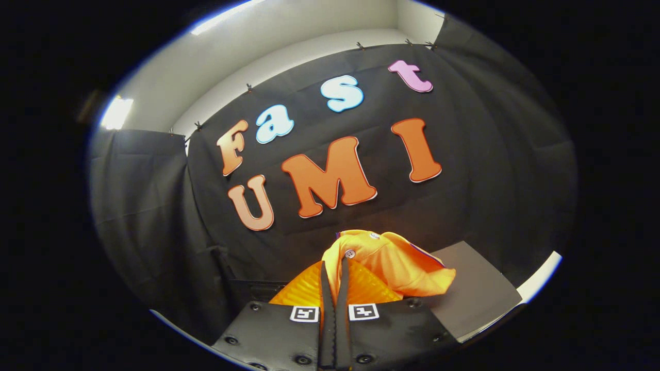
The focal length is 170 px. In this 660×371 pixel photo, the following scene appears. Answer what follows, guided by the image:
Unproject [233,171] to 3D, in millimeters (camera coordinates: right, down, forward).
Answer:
(-593, -137, 857)

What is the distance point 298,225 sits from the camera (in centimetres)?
75.9

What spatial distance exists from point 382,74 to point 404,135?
1.386ft

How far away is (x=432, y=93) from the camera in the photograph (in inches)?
23.08

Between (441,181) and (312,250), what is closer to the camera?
(441,181)

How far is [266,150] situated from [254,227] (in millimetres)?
473

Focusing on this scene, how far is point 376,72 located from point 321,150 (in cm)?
57.9

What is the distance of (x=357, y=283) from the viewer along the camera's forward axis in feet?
0.328

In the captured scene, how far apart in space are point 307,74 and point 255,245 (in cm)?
116.2

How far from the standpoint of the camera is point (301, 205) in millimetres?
741

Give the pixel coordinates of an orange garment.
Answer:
[392, 262]

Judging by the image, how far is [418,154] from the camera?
0.626m

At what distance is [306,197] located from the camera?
732 mm

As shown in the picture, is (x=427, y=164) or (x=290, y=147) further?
(x=290, y=147)

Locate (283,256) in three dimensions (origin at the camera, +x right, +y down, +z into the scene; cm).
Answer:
(-26.7, 38.6, 80.2)

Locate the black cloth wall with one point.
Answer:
(154,206)

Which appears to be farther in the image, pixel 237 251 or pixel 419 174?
pixel 237 251

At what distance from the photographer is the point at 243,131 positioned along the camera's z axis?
84.3cm

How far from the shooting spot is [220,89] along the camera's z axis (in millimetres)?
946
